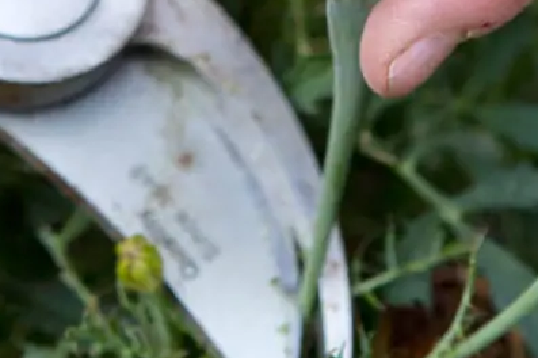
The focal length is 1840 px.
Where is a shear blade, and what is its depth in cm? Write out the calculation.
Position in the image: (184, 205)
Edges: (95, 88), (298, 357)
Size in pixels = sqrt((298 - 95)^2 + (357 - 88)^2) = 337 px
True size: about 4.1 cm
Depth = focal length * true size / size in pixels = 1840 * 4.1 / 337 = 22.4 cm
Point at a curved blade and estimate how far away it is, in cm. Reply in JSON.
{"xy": [270, 111], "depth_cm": 22.5}
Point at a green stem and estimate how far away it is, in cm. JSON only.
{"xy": [339, 129], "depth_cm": 20.0}
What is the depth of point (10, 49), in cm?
21.6
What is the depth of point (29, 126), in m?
0.222
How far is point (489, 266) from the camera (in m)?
0.235
